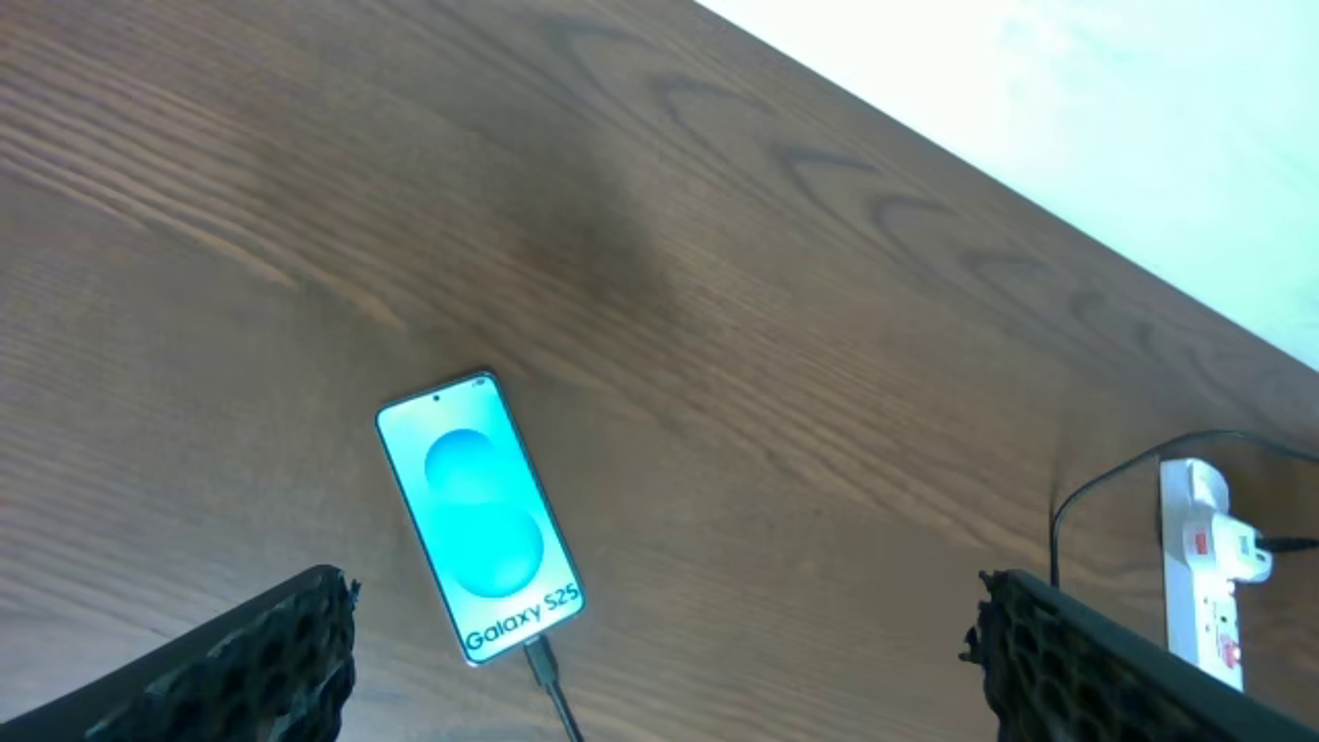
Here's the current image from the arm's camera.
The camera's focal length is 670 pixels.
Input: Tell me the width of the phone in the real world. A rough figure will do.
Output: 0.07 m
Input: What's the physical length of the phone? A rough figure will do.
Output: 0.14 m
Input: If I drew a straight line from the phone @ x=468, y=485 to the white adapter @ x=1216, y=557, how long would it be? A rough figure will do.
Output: 0.59 m
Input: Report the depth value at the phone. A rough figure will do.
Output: 0.36 m
